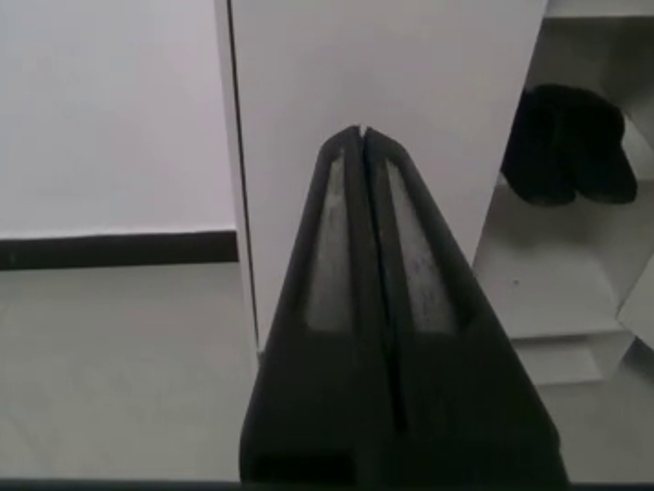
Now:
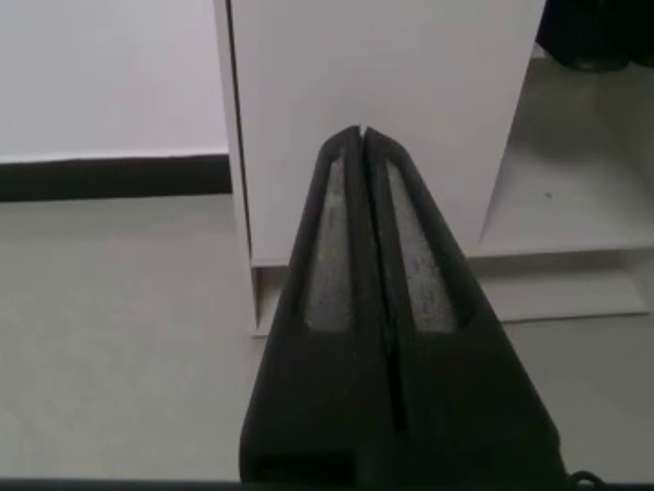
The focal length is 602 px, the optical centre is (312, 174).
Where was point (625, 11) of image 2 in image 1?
[577, 144]
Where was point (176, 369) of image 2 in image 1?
[191, 431]
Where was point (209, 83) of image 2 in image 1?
[220, 174]
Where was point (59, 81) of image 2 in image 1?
[88, 173]
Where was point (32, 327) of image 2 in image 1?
[64, 390]
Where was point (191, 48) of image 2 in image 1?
[205, 147]
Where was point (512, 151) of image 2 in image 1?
[485, 237]
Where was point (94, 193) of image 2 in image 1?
[115, 262]
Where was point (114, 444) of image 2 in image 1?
out of view
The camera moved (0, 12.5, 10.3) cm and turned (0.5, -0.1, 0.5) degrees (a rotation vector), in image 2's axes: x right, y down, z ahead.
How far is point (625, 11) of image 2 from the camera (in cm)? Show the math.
Match in image 1: (577, 144)
Lens distortion: small
Without the rotation = (577, 144) rotated by (-0.5, 0.1, -0.5) degrees = (578, 147)
Disparity in y = 147 - 11 = 136 px
Pixels from centre = 147 - 174 = -27 px
Depth = (focal length × move down - pixels from centre × move ahead) / disparity = (602 × 12.5 - (-27) × 10.3) / 136 = (7525 - (-278.1)) / 136 = 7803.1 / 136 = 57.4 cm
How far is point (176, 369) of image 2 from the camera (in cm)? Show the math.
Match in image 1: (191, 431)
Lens distortion: small
Without the rotation = (191, 431) rotated by (-0.5, 0.1, -0.5) degrees = (194, 438)
Disparity in y = 438 - 369 = 69 px
Pixels from centre = 438 - 174 = 264 px
Depth = (focal length × move down - pixels from centre × move ahead) / disparity = (602 × 12.5 - 264 × 10.3) / 69 = (7525 - 2719.2) / 69 = 4805.8 / 69 = 69.6 cm
